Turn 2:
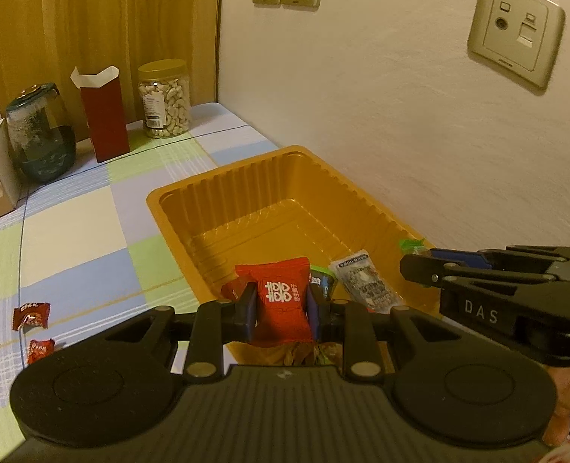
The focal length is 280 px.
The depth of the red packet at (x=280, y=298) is 14.0 cm.
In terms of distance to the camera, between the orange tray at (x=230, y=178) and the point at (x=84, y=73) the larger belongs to the point at (x=84, y=73).
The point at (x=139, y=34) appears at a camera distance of 39.7 cm.
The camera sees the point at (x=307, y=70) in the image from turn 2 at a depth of 36.0 cm.
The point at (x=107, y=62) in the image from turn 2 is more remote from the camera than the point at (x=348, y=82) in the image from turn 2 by 8.2 cm.
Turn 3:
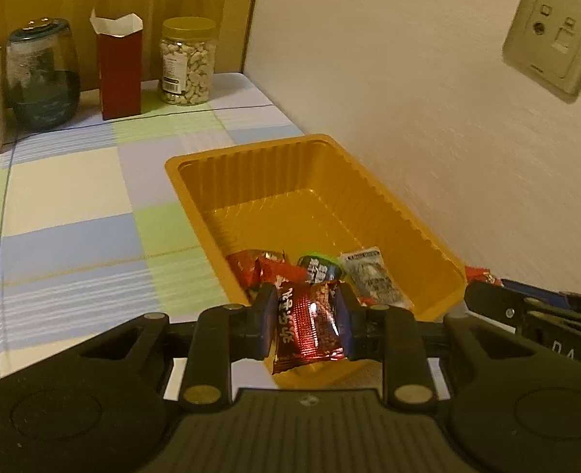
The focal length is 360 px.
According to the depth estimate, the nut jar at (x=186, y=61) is 51.4 cm from the camera.
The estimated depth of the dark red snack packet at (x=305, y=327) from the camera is 14.0 cm.
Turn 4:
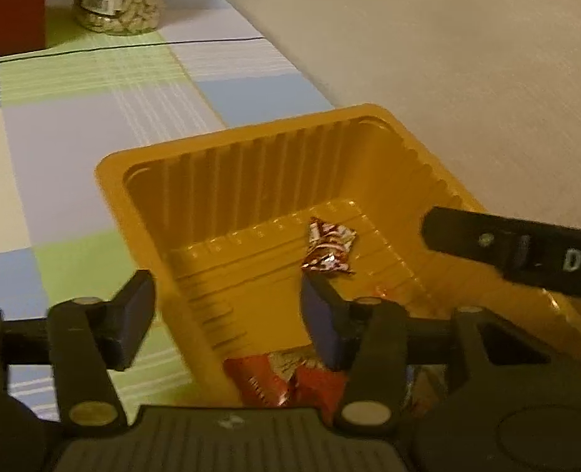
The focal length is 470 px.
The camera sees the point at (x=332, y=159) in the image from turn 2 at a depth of 39.5 cm.
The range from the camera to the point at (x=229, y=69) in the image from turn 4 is 42.8 cm.
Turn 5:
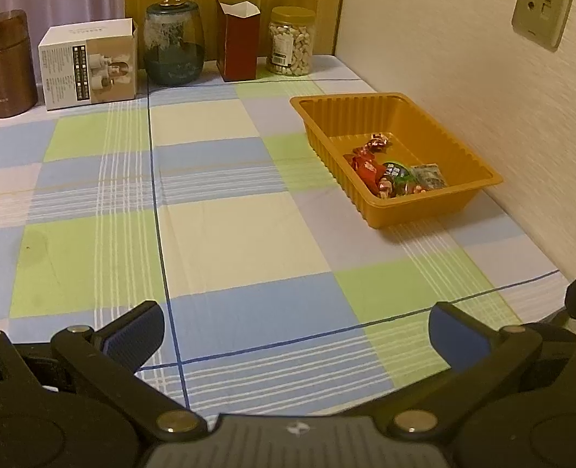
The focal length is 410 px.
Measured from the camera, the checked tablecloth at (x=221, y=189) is 52.9 cm away.
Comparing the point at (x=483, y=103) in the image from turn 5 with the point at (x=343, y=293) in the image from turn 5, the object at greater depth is the point at (x=483, y=103) in the image from turn 5.
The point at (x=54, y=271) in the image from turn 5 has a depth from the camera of 39.9 cm.
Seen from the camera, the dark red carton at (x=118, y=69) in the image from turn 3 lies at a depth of 45.4 cm.
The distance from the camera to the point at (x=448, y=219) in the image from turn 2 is 27.6 cm.
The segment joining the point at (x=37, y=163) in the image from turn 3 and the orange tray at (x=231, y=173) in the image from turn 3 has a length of 29.1 cm.
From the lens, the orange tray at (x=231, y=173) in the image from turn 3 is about 39.7 cm away.
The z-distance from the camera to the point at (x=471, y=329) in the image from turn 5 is 11.0 cm.
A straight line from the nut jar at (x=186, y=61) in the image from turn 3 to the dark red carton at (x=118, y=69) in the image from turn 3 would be 11.4 cm long.
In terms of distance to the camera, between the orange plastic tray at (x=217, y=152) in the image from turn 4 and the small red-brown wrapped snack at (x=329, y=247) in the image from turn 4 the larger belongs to the small red-brown wrapped snack.
